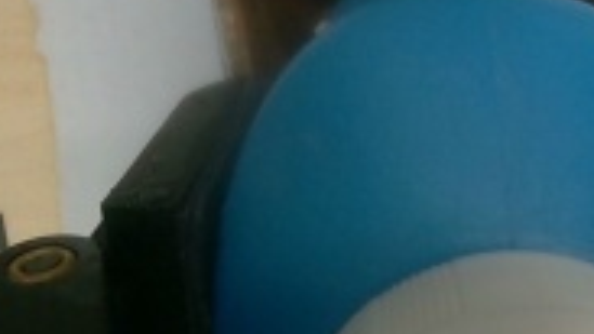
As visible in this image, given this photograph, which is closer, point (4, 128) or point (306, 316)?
point (306, 316)

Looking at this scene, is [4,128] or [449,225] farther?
[4,128]

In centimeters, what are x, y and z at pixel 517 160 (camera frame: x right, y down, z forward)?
(2.2, -0.1, 6.9)

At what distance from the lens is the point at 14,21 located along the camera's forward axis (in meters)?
0.37

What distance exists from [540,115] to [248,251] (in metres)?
0.03

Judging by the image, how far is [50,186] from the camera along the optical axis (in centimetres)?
38.8

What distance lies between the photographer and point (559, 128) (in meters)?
0.07

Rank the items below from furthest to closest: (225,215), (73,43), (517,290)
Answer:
(73,43) → (225,215) → (517,290)

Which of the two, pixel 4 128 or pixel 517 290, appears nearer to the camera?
pixel 517 290

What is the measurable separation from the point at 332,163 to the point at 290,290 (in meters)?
0.01

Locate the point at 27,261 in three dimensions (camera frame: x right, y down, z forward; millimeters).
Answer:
(-27, 9, 75)

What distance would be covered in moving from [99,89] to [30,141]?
52 mm

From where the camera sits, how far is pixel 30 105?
1.236 ft

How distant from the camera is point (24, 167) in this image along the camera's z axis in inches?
15.24

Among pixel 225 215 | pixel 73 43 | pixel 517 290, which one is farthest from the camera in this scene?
pixel 73 43

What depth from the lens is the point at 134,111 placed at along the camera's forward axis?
0.36 m

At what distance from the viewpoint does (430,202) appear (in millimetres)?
68

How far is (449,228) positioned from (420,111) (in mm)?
13

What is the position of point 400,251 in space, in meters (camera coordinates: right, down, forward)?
(0.010, 0.008, 0.067)

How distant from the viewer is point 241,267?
0.256ft

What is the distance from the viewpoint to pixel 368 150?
72mm

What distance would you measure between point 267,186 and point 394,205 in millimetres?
16

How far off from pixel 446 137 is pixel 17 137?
351 mm
